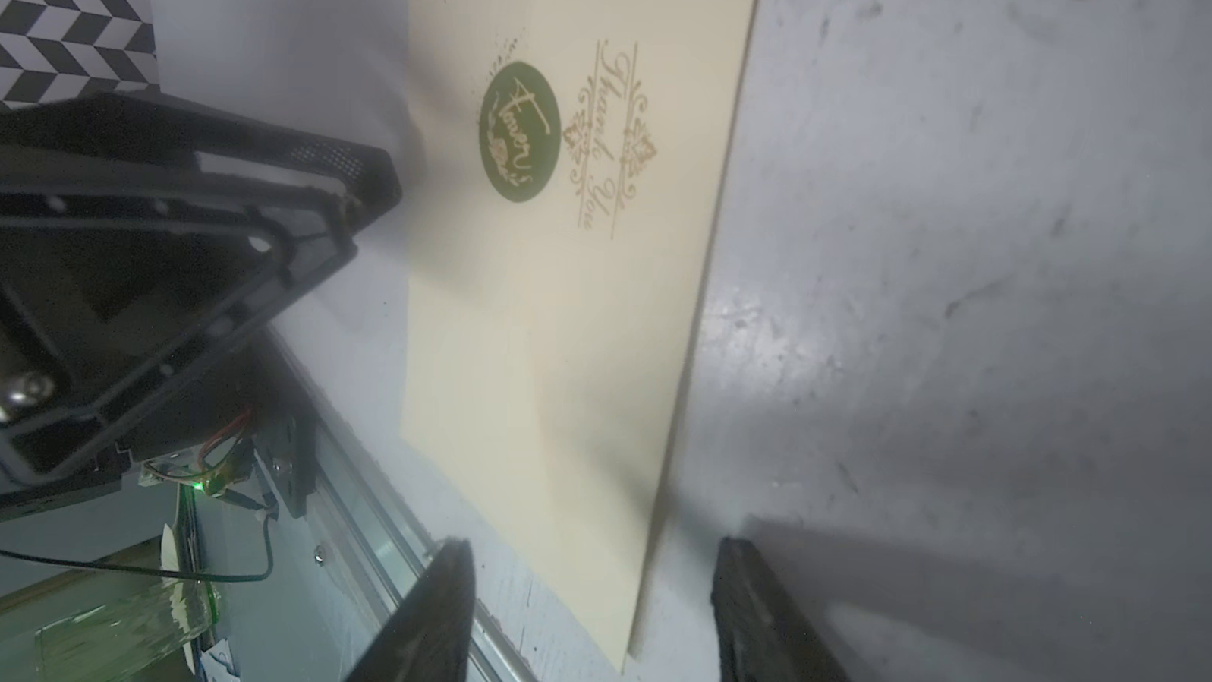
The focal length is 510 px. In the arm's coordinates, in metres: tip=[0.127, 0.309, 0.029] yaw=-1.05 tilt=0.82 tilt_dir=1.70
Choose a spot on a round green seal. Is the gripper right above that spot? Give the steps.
Round green seal: pixel (518, 122)
Going straight down, the gripper lands at: (642, 508)
Gap right in the picture ≈ -0.037 m
Gap up in the picture ≈ 0.078 m
Picture right, in the arm's axes = (cos(yaw), sin(yaw)) = (cos(-1.05), sin(-1.05)) = (0.498, -0.867)
Picture up, in the arm's axes = (-sin(yaw), cos(yaw)) = (0.867, 0.498)
Move = gap right × picture right + gap up × picture up = -0.037 × (0.498, -0.867) + 0.078 × (0.867, 0.498) = (0.049, 0.071) m
Goal = tip + move = (0.127, 0.309) + (0.049, 0.071) = (0.176, 0.380) m
Distance to move = √(0.049² + 0.071²) = 0.086 m
Lined up (within 0.02 m)? 0.086 ≥ 0.02, so no
